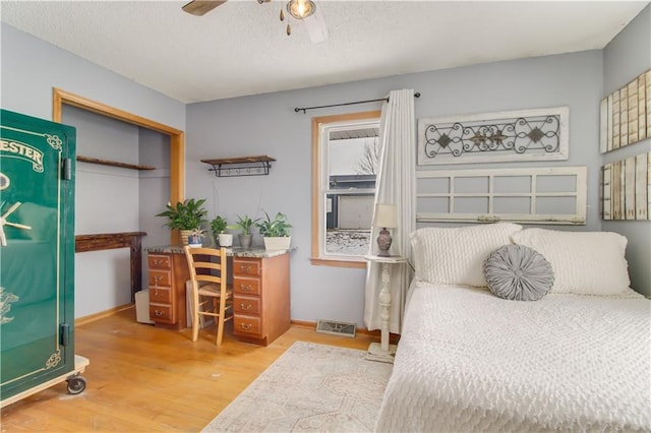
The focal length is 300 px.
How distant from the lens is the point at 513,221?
8.54 feet

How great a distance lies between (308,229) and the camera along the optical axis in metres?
3.29

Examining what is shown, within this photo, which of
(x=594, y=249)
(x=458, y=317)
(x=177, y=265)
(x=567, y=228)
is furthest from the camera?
(x=177, y=265)

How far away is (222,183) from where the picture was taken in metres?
3.65

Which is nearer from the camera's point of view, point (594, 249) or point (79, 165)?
point (594, 249)

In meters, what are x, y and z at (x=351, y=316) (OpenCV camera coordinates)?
(0.27, 1.03, 3.14)

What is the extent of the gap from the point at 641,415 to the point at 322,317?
8.71ft

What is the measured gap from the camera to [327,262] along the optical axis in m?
3.22

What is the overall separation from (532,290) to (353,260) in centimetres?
162

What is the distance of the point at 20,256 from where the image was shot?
1.79m

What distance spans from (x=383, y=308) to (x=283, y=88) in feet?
8.17

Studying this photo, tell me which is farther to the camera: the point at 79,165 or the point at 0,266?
the point at 79,165

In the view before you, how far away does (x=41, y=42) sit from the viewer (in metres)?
2.37

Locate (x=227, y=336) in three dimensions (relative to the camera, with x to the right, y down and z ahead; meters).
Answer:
(-0.98, 1.20, 3.02)

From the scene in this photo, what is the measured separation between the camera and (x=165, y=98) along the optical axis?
11.5 feet

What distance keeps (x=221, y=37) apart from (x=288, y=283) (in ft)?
7.65

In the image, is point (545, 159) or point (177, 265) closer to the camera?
point (545, 159)

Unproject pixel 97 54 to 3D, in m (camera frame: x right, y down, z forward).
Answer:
(-1.95, -1.39, 2.60)

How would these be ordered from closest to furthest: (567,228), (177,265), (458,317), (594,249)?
1. (458,317)
2. (594,249)
3. (567,228)
4. (177,265)

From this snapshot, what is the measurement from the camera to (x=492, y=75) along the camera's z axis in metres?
2.69

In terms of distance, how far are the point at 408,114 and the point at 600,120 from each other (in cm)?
148

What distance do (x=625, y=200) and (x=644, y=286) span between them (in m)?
0.58

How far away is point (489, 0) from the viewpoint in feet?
6.24
